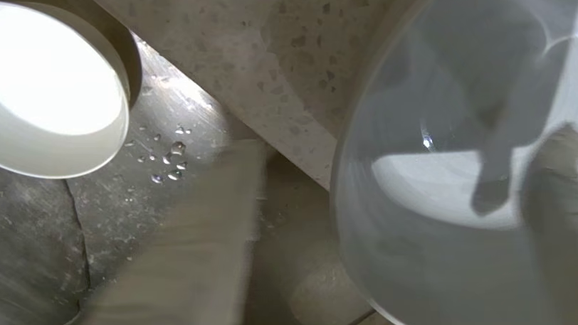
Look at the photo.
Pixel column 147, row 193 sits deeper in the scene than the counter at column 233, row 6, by 28.4 cm.
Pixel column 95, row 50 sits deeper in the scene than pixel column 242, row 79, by 19.2 cm.
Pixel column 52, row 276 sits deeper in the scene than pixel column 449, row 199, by 31.0 cm.
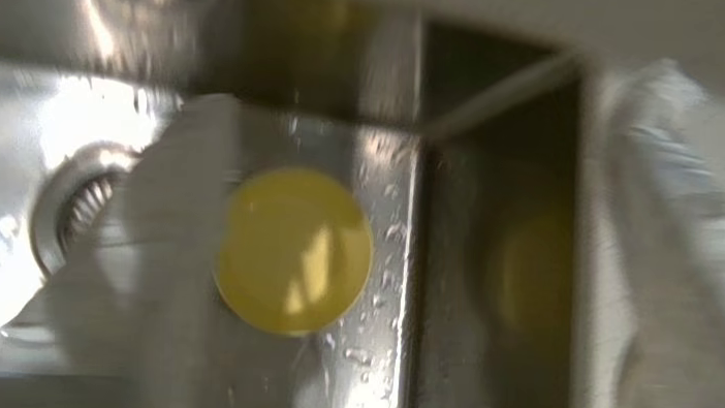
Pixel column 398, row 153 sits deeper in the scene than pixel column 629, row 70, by 17.5 cm.
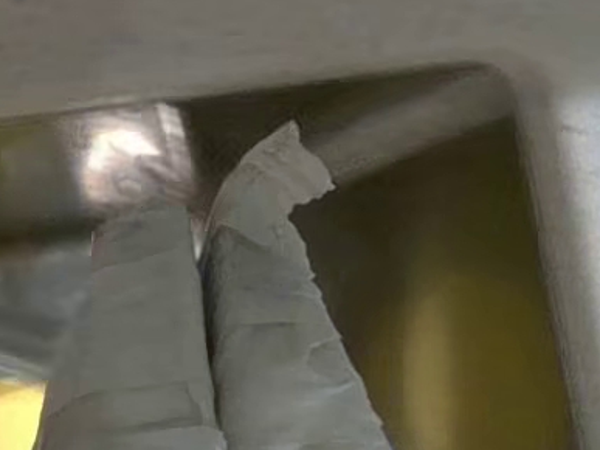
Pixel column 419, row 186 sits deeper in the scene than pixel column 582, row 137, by 5.0 cm.
